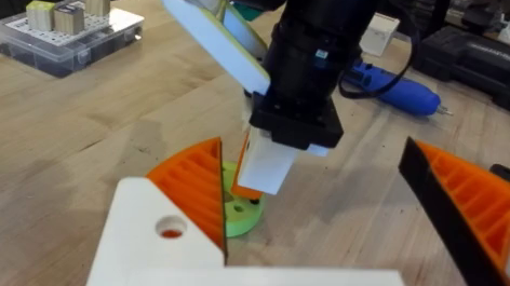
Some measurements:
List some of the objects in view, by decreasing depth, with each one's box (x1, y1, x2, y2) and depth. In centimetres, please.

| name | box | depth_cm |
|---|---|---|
| white plastic box | [360, 13, 400, 57] | 77.0 |
| blue electric screwdriver | [344, 63, 452, 117] | 58.2 |
| wooden block | [54, 5, 84, 35] | 52.8 |
| wooden block | [26, 0, 55, 31] | 52.3 |
| green object | [223, 162, 265, 237] | 34.7 |

